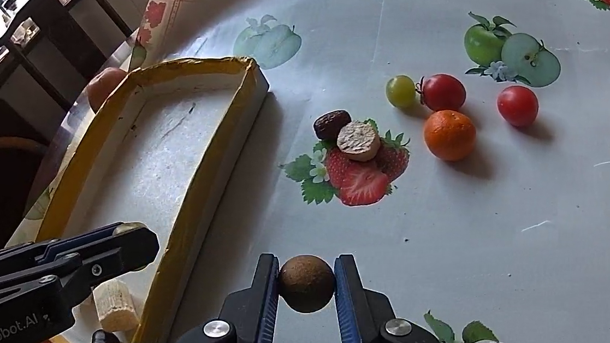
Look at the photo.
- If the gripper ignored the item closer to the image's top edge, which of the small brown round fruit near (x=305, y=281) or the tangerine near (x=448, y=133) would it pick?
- the small brown round fruit
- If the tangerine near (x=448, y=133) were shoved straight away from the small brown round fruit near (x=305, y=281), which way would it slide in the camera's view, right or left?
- right
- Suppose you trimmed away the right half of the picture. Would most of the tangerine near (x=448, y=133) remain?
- no
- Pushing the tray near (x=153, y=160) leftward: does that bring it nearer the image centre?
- no
